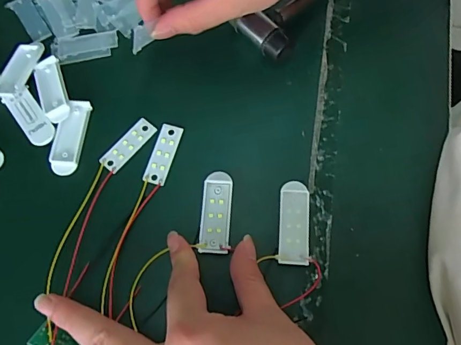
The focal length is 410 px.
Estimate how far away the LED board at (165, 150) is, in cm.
30.5
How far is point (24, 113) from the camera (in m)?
0.312
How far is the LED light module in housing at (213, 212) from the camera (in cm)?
28.8
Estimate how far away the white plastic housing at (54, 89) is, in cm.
32.0
